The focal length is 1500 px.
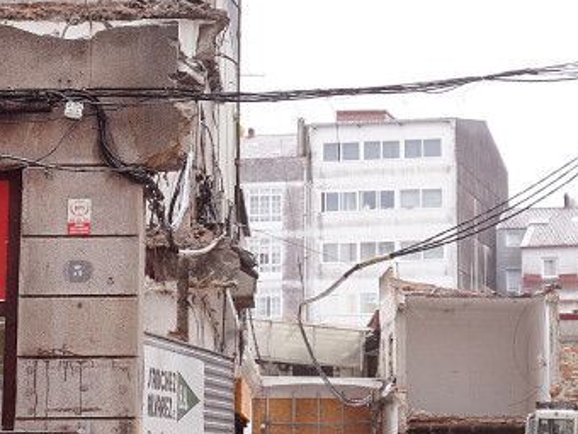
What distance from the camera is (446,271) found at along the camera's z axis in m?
74.1

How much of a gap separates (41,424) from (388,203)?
223 ft

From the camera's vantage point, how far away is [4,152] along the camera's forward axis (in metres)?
10.8

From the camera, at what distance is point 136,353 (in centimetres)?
1051

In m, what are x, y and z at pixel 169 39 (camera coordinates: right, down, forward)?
(-0.84, -1.25, 10.75)

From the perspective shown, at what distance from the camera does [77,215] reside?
10.7m

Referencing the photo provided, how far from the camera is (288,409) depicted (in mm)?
44435

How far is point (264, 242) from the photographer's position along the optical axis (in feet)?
263

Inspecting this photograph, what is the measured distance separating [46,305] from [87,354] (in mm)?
451

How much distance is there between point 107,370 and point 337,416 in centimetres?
3495

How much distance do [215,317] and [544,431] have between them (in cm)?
1090

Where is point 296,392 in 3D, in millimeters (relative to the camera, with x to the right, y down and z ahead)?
(245, 5188, 44580)

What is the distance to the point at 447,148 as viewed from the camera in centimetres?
7679

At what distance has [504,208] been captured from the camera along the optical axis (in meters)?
16.4

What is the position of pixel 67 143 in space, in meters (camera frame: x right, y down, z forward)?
(-1.54, -0.51, 10.72)

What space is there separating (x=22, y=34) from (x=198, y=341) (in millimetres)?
10703

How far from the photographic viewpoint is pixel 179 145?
415 inches

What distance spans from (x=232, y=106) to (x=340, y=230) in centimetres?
5352
